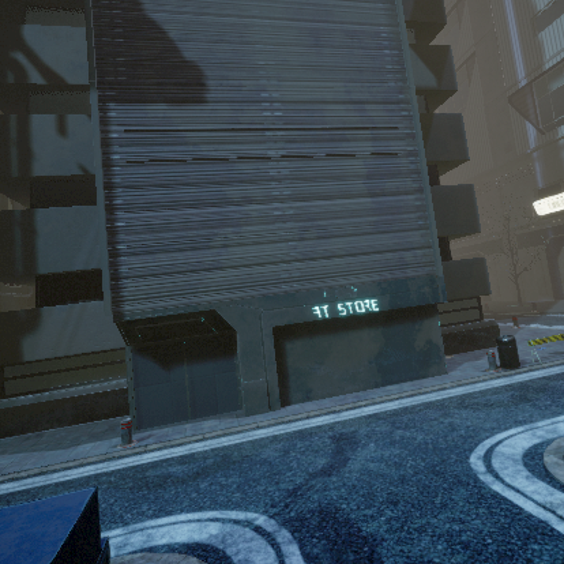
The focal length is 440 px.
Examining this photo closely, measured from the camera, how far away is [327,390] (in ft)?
40.8

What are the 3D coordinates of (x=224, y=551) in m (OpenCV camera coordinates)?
(-0.66, 3.29, 5.86)

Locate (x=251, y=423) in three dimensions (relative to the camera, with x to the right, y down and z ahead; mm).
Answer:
(-662, 3370, 11152)

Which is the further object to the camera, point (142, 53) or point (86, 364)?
point (86, 364)

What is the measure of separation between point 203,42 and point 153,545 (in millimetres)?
11736

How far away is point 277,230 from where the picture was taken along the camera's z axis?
12.2m

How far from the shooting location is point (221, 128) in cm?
1207

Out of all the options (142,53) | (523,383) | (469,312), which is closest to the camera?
(523,383)

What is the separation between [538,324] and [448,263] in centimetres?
830

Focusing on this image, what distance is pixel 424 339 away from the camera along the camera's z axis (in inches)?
511

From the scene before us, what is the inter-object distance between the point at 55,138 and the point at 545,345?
18.0 m

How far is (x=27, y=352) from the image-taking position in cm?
1393

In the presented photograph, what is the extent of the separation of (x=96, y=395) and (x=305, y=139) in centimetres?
979

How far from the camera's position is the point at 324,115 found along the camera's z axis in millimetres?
12571

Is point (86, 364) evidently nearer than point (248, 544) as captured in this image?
No

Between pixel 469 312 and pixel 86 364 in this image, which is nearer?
pixel 86 364

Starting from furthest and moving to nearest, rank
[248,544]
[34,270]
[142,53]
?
[34,270] > [142,53] > [248,544]

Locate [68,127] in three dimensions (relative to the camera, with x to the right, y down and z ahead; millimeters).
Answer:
(-6665, -4975, 14342)

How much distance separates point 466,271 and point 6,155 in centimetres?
1607

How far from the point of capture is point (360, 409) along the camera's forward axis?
11.0 metres

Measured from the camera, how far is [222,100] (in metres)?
12.1

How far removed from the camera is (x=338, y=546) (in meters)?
5.42

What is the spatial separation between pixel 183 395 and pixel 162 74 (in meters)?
8.72
